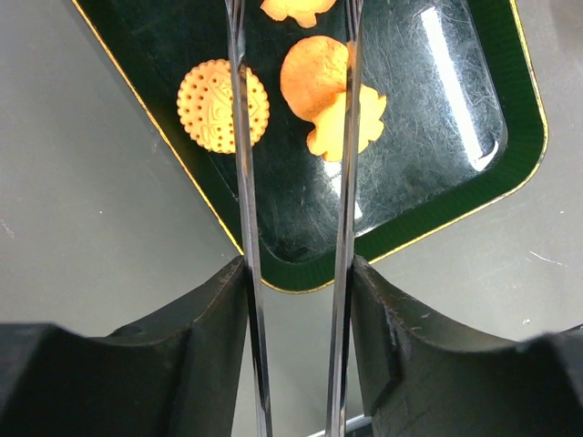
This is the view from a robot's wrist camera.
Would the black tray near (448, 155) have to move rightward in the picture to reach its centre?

no

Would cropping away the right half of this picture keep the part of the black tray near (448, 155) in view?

no

